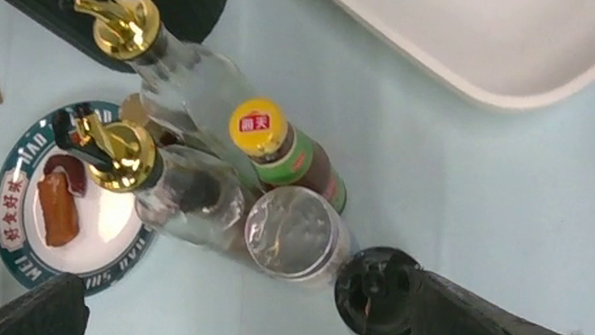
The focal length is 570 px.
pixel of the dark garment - not found
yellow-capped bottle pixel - (265, 132)
